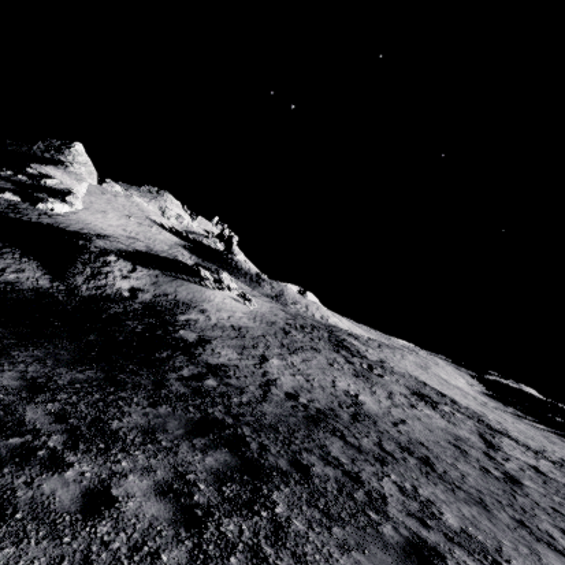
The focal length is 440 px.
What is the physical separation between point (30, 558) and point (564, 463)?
2457cm

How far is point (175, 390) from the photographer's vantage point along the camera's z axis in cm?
995

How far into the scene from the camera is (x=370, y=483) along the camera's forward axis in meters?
7.94

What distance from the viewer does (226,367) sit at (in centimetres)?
1503

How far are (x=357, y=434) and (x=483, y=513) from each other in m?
3.65

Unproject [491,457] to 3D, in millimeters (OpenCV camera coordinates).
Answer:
(6759, 5842, 14929)

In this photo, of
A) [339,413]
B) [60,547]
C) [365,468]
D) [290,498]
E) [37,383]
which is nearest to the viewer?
[60,547]

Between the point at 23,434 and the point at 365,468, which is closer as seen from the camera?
the point at 23,434

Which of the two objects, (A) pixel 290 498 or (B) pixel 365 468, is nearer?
(A) pixel 290 498

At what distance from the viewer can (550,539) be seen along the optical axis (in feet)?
28.0

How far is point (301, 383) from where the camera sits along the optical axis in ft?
54.5

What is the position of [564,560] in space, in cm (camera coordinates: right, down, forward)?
(469, 473, 767)

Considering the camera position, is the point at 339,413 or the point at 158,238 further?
the point at 158,238

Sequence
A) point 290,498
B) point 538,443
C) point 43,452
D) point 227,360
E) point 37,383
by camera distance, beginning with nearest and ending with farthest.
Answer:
point 43,452 < point 290,498 < point 37,383 < point 227,360 < point 538,443

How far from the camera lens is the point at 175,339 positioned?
17059 millimetres

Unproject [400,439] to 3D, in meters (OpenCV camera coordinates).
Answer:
(3.33, 4.62, 12.85)

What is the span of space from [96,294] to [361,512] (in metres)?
19.3

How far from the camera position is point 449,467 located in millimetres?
11580

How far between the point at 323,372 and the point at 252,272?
45.3 metres

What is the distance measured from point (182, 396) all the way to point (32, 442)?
4816 millimetres

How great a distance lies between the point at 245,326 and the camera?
1024 inches

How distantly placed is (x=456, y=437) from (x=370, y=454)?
25.8 feet

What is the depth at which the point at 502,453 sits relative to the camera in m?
16.8
